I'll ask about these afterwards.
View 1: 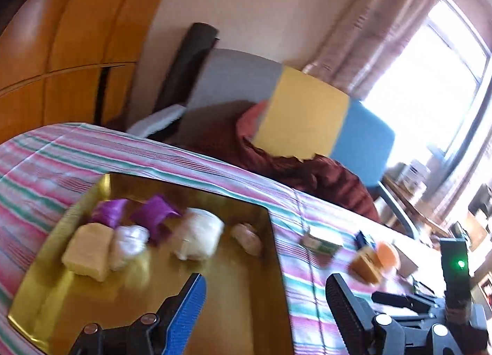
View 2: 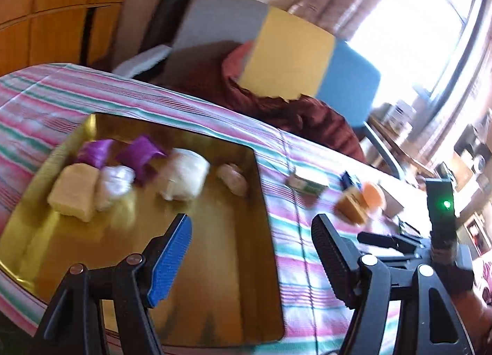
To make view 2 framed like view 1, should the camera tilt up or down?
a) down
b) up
b
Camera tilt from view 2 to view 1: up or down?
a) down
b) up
b
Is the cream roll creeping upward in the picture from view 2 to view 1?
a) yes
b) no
b
